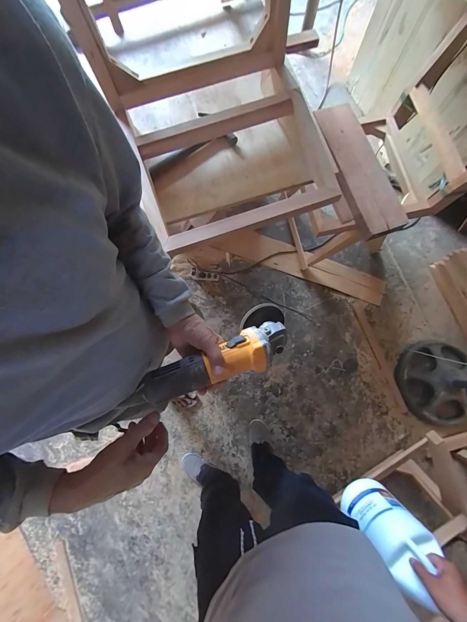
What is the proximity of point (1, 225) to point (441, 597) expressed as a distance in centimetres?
81.4

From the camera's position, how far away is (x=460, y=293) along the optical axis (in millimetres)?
1236

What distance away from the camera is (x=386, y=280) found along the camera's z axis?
4.598 ft

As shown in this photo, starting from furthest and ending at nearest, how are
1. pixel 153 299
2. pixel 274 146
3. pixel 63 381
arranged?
pixel 274 146, pixel 153 299, pixel 63 381

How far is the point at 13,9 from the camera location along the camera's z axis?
12.9cm

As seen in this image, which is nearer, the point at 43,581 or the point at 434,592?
the point at 434,592

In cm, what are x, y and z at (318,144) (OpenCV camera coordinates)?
(22.8, -44.7, 66.7)

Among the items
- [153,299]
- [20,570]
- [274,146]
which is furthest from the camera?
[20,570]

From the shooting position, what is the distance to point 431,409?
1.177 m

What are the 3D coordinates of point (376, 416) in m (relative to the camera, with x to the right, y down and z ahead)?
(0.713, 0.526, 1.239)

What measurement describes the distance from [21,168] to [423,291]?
1684 mm

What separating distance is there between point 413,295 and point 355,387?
616 mm

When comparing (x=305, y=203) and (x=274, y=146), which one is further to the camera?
(x=274, y=146)

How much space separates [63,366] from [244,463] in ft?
3.974

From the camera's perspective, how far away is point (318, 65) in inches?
62.58

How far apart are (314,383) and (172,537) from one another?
3.188 feet

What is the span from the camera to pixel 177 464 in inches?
47.23

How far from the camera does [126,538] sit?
1.141 m

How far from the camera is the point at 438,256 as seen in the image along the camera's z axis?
1.379 metres

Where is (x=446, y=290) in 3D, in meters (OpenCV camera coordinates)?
(1.108, -0.105, 1.295)

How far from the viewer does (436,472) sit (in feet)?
3.594

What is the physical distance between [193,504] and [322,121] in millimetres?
1763

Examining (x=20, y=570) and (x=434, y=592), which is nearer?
(x=434, y=592)
